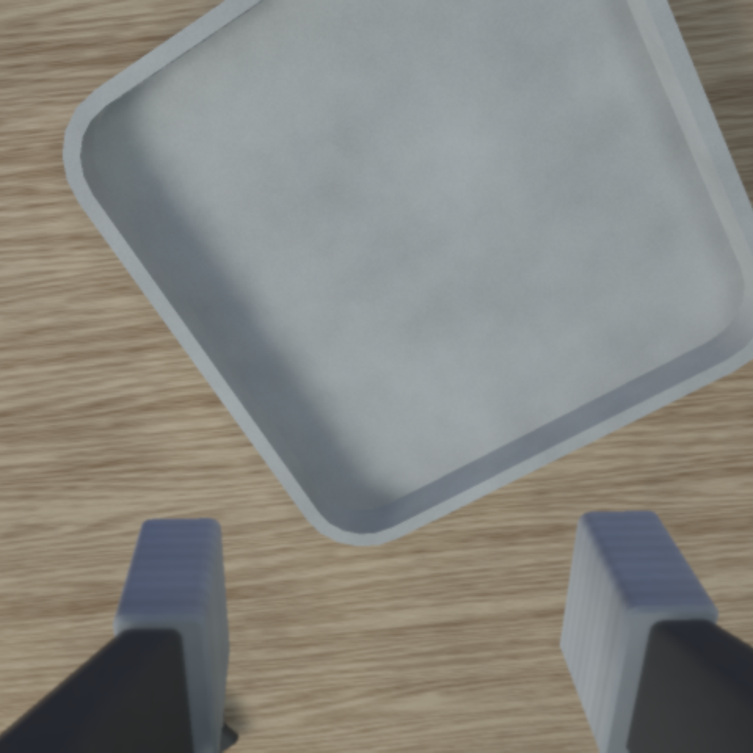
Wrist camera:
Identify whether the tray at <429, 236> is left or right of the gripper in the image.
Right.
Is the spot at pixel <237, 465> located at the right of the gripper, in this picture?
No.
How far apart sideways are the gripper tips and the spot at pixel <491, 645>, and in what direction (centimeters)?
7.1 cm to the right.
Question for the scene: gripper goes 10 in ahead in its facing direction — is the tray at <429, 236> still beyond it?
No.
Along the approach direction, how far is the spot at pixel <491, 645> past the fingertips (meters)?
Around 0.209 m.
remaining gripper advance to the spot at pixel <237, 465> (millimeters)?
Around 214 mm.
